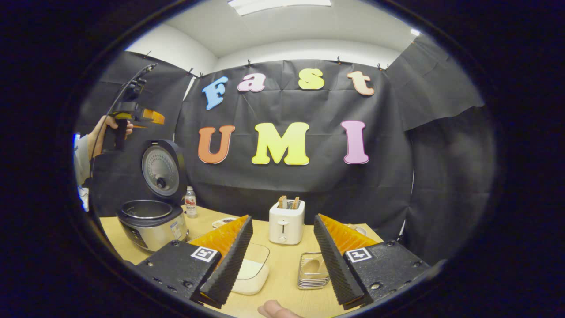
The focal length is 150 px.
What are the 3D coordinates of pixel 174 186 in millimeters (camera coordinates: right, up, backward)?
(-360, -94, -363)

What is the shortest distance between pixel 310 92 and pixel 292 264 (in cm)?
106.3

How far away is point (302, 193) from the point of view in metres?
0.809

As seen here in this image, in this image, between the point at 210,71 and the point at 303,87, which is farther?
the point at 210,71

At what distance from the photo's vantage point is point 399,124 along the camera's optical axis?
706mm

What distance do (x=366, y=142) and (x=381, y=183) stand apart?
30.8cm

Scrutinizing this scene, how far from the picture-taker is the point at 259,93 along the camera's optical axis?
3.000ft

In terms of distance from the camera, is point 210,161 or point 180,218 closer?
point 180,218

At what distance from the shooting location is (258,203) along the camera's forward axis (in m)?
0.834

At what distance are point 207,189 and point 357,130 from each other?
1.085 meters

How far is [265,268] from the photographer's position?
29.6 cm

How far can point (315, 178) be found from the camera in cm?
80.8

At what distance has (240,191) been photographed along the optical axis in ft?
2.794

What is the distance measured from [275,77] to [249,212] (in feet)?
3.637

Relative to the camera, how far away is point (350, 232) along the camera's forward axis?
0.099 meters

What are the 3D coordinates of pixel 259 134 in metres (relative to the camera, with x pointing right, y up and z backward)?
(-0.148, 0.200, -0.888)

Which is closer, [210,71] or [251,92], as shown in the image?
[251,92]
